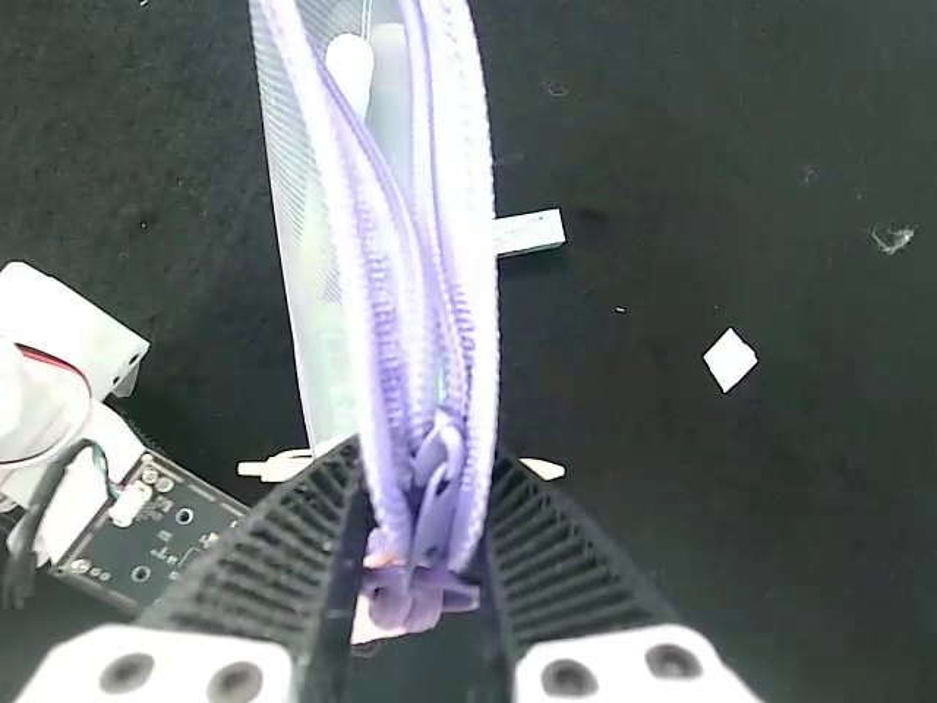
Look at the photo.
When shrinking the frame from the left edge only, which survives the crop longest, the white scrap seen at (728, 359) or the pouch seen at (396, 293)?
The white scrap

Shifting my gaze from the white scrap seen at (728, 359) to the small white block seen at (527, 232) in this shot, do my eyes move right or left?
Left

